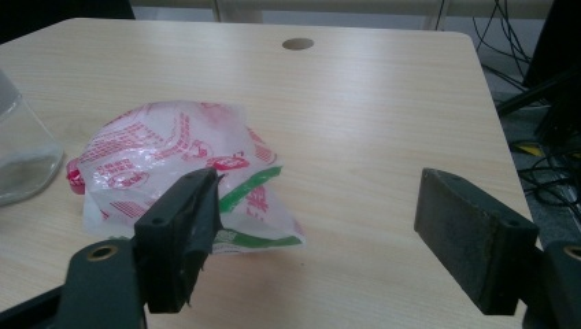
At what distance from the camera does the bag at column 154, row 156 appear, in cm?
About 17.9 centimeters.
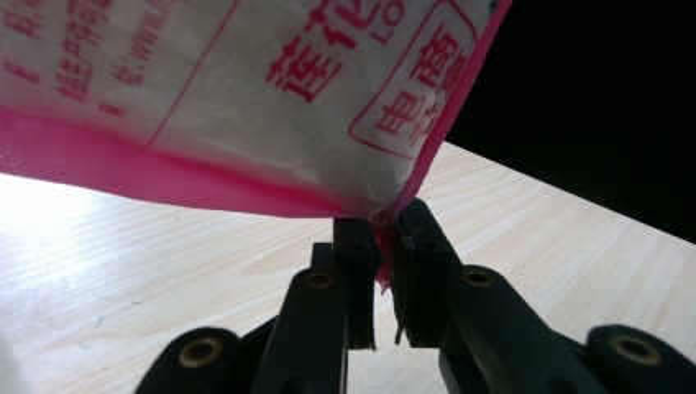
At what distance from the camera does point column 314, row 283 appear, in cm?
About 7.2 centimeters.
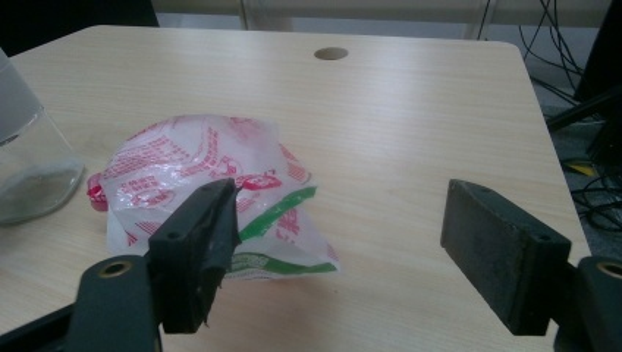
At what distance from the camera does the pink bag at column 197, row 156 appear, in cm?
About 18.9 centimeters.
